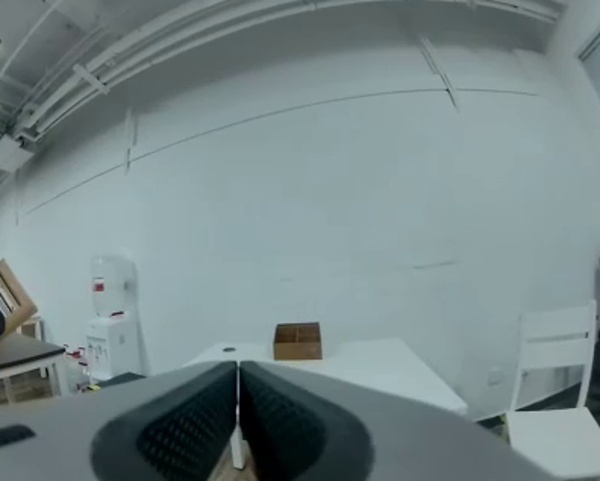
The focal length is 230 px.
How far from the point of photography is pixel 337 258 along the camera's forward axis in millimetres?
1302

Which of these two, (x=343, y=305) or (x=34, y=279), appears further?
(x=34, y=279)

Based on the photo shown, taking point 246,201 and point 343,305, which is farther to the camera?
point 246,201

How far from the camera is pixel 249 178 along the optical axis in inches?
55.77

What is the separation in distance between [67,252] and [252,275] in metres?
2.016

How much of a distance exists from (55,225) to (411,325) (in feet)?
11.010

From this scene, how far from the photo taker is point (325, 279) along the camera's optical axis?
1288mm

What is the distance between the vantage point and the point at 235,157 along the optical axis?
4.761 ft

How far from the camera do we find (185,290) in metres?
1.349

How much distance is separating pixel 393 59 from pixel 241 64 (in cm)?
116.1

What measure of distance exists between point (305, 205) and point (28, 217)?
3.662m

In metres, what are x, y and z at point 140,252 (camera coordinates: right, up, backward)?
(-1.180, -0.088, -1.423)

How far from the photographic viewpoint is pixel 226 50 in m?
1.624

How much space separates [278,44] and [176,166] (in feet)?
4.308

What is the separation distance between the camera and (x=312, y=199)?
4.466ft

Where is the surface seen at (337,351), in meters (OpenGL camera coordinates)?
(0.179, -0.479, -0.972)

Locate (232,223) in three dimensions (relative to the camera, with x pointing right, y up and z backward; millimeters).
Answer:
(-416, 107, -1384)

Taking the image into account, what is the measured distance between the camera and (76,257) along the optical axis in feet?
4.906

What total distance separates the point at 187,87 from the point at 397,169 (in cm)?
178.1

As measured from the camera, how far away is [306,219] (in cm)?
134.7
